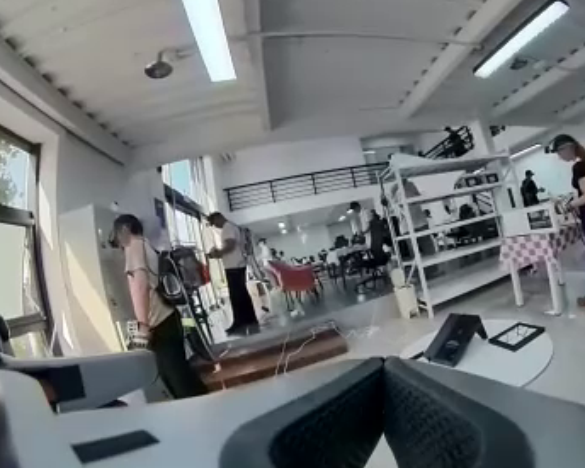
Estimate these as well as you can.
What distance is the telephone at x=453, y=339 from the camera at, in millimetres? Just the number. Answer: 618
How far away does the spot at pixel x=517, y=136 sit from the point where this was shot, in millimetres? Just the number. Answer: 3539
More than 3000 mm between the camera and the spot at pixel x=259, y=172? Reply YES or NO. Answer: YES
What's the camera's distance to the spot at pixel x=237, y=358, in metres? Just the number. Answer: 2.792
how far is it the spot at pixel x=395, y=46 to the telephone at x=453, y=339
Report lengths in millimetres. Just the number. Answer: 2661
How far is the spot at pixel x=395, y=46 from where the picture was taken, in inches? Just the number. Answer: 81.3
